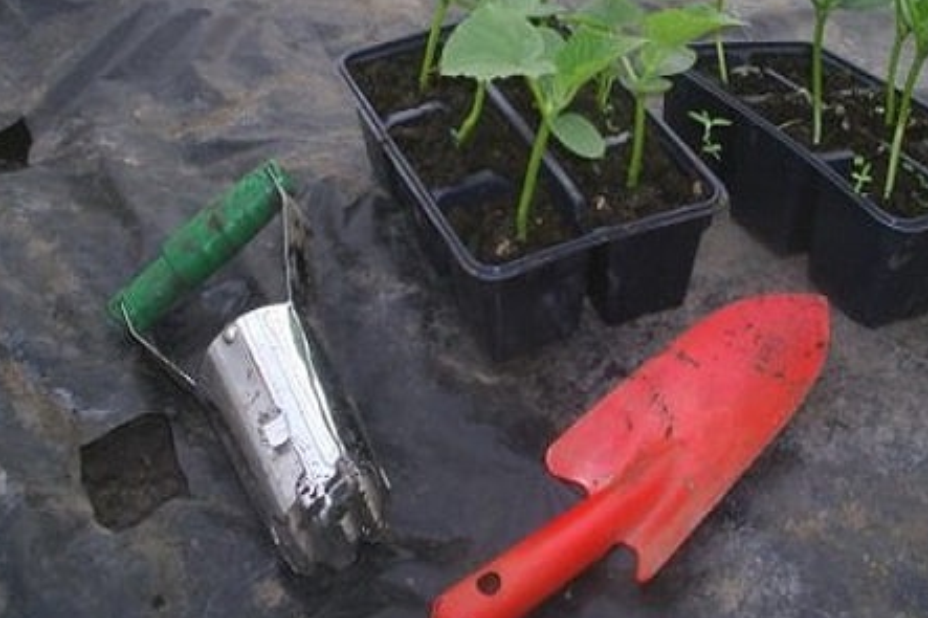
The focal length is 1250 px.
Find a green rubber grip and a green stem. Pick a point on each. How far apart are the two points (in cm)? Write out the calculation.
Green rubber grip: pixel (200, 248), depth: about 74.3 cm
Green stem: pixel (901, 122), depth: about 74.4 cm
Difference across the image: about 42.5 cm
Depth difference = 74.4 - 74.3 = 0.1 cm
Total distance = sqrt(difference across the image^2 + depth difference^2) = sqrt(42.5^2 + 0.1^2) = 42.5 cm
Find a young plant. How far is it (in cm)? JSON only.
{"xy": [912, 9], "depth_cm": 71.6}
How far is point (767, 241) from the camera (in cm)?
83.9
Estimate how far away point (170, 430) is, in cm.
73.3
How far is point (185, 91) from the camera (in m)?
0.973
